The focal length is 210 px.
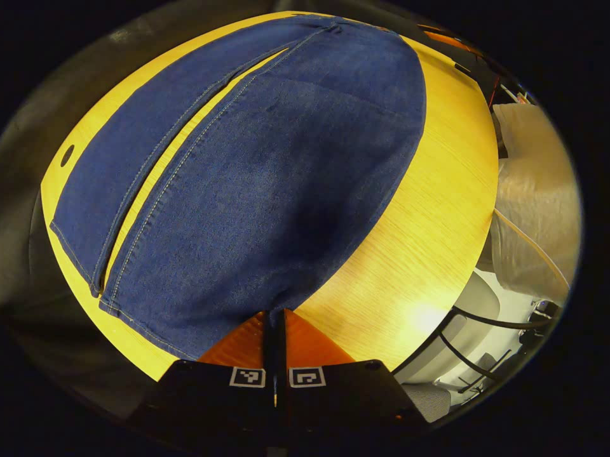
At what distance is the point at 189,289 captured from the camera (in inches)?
4.89

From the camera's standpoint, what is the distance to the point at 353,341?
0.129m

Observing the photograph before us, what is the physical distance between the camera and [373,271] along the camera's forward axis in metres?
0.135

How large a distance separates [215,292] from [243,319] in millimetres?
30

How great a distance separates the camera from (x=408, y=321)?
0.433 feet

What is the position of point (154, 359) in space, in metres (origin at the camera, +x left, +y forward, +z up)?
(0.142, 0.118, -0.150)

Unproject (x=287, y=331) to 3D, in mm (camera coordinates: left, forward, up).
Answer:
(8, 99, -64)

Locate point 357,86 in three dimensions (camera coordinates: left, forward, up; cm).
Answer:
(-5.7, 14.7, 15.6)

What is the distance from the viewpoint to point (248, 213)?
13.2 centimetres

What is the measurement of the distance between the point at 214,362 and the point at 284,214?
107 mm

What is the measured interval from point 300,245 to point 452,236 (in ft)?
0.433

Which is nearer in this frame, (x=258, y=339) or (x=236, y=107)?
(x=258, y=339)

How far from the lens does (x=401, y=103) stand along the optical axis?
0.147 metres

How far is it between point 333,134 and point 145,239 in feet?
0.588

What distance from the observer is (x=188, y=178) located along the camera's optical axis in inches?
5.28

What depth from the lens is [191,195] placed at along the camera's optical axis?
0.133 meters

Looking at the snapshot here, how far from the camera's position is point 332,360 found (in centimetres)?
7.1

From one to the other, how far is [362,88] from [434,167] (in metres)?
0.107

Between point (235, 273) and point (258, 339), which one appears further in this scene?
point (235, 273)

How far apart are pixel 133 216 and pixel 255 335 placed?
0.155 meters
